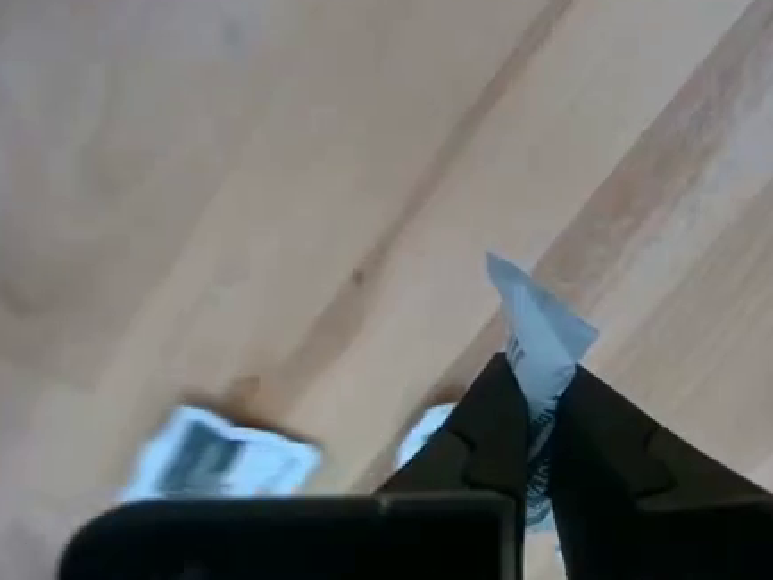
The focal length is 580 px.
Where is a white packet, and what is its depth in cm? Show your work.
Location: (209, 459)
Edge pixels: (140, 453), (317, 448)
Size in pixels = sqrt((317 - 140)^2 + (453 - 448)^2) = 177 px
Actual size: about 5.9 cm
Distance from the camera = focal length * actual size / size in pixels = 580 * 5.9 / 177 = 19.3 cm
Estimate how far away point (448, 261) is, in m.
0.181
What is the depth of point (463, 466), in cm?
6.4
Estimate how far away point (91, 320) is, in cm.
17.3
